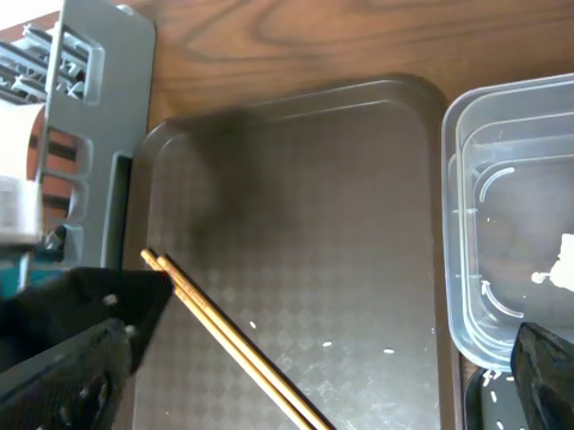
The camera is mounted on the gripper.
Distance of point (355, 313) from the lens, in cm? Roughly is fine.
29 cm
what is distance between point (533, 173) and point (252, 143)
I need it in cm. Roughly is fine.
23 cm
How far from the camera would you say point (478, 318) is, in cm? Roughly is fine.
24 cm
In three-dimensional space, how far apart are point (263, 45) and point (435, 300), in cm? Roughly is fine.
28 cm
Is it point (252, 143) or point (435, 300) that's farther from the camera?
point (252, 143)
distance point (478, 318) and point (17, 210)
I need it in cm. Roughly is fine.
28 cm
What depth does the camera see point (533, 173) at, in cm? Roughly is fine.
25 cm
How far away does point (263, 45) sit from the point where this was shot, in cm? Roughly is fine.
37 cm
